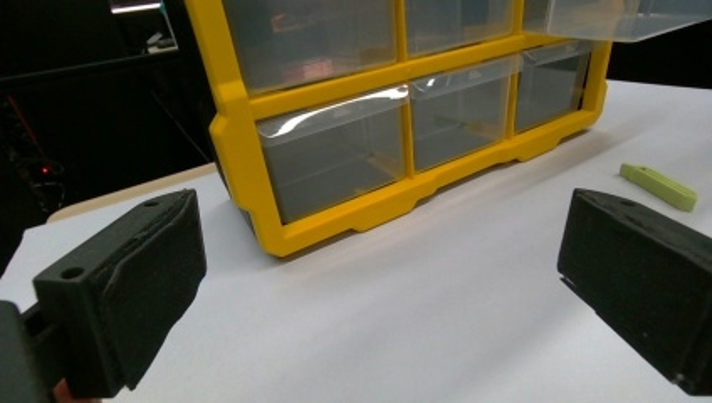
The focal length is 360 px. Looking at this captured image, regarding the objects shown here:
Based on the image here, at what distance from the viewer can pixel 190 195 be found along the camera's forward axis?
0.087 m

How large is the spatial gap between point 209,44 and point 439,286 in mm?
195

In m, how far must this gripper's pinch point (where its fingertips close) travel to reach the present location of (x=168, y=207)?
0.061

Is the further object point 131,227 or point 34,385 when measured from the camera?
point 131,227

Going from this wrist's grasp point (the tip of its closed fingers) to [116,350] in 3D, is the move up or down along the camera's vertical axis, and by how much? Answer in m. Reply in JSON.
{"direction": "down", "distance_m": 0.019}

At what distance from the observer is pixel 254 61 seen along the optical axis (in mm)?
218

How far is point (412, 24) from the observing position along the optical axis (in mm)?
262

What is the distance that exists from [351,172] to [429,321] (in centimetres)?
12.7

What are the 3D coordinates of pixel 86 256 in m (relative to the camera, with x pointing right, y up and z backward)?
(-0.046, -0.010, -0.062)

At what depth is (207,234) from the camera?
0.313 m

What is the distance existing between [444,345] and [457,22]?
23.4 centimetres

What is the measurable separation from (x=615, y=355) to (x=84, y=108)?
159.8 cm

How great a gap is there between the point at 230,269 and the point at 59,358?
216mm

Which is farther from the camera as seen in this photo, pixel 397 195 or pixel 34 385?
pixel 397 195

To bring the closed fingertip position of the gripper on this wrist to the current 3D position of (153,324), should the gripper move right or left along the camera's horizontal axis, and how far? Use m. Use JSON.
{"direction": "left", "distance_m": 0.050}

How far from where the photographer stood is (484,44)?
29.5 cm

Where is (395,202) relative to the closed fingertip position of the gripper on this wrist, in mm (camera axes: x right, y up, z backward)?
(23, 5, -184)

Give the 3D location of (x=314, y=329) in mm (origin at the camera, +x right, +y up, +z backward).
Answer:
(-23, -75, -209)

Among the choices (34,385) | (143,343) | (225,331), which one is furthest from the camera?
(225,331)

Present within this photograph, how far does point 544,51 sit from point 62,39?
1.580m

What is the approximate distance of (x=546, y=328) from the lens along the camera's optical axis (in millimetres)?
192

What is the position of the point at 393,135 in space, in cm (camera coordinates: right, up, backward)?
(3.1, 5.2, -28.7)

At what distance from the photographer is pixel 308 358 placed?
0.193m

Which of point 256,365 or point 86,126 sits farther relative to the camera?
point 86,126

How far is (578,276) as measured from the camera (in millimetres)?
85

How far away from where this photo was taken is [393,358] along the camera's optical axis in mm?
187

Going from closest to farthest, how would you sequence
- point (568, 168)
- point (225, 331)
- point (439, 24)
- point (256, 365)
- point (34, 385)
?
point (34, 385), point (256, 365), point (225, 331), point (439, 24), point (568, 168)
